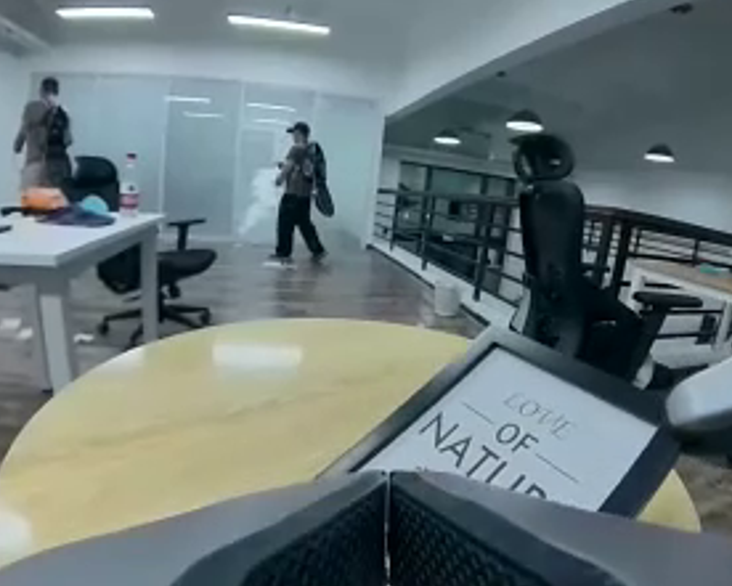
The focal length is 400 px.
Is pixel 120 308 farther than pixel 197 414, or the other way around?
pixel 120 308

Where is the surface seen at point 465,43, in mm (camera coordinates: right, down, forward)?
(962, -2454, 3468)

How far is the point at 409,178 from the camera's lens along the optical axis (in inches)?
238.08

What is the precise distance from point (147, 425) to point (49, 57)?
692.3 centimetres

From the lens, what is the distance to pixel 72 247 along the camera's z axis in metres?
0.765

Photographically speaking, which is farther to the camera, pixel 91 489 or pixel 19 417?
pixel 19 417

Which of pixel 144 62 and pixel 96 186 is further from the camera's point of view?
pixel 144 62

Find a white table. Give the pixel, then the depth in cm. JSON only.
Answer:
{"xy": [38, 253], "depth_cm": 68.1}

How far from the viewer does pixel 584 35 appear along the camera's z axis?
2.155m

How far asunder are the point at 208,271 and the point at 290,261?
1.187 m

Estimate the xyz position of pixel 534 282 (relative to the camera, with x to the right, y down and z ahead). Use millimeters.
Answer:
(595, -35, 1350)

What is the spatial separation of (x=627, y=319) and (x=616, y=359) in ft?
0.439

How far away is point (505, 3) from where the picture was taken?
2766 mm

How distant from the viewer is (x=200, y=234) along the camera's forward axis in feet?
18.589

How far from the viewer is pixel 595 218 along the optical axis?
2.061 meters

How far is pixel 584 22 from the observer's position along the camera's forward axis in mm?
1985

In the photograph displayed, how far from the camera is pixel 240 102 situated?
535.7cm

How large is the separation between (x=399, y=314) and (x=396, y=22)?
4.825m
